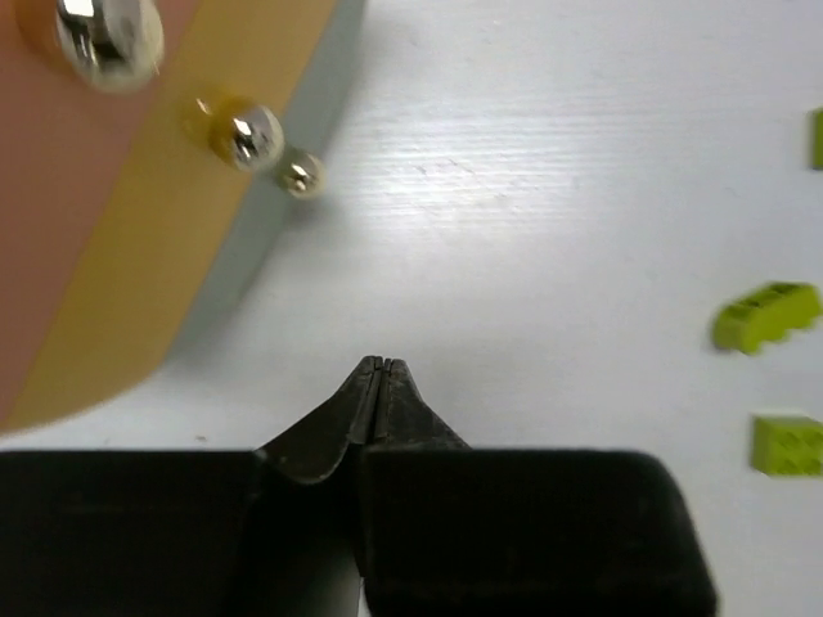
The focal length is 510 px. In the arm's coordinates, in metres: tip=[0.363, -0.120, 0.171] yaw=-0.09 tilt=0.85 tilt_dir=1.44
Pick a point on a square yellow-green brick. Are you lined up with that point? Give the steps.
Square yellow-green brick: pixel (787, 449)
Spot straight below the gripper: (383, 332)
Error right in the picture ≈ 0.235 m
Error up in the picture ≈ -0.067 m
Picture right, in the arm's axes = (cos(yaw), sin(yaw)) = (cos(-0.09), sin(-0.09)) = (0.996, -0.090)
Picture up, in the arm's axes = (-sin(yaw), cos(yaw)) = (0.090, 0.996)
Move = error right · picture right + error up · picture up = 0.235 · (0.996, -0.090) + (-0.067) · (0.090, 0.996) = (0.228, -0.088) m
Target = tip + move = (0.363, -0.120) + (0.228, -0.088) = (0.591, -0.208) m
Distance to move = √(0.228² + (-0.088)²) = 0.244 m
Lined up (within 0.02 m)? 0.244 ≥ 0.02, so no
